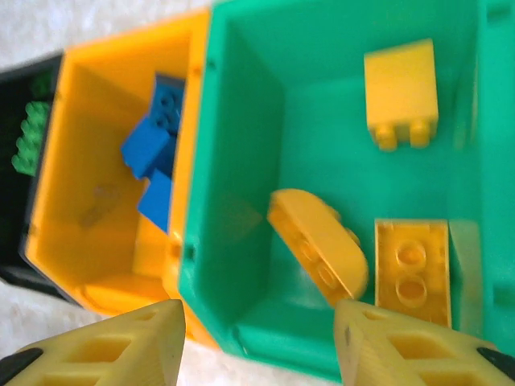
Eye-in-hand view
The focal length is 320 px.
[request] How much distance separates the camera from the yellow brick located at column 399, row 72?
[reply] 0.154 metres
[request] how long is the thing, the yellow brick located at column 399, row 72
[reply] 0.047 metres
